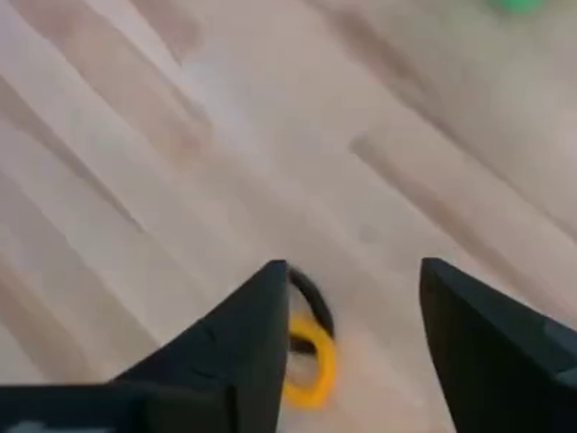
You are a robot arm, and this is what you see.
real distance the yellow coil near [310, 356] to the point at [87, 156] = 210 millimeters
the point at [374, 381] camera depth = 276 millimeters
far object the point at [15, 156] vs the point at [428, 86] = the point at [15, 156]
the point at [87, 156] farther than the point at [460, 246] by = 77 millimeters
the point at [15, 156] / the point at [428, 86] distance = 302 millimeters
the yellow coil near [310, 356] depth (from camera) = 286 millimeters
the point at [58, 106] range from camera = 356 millimeters
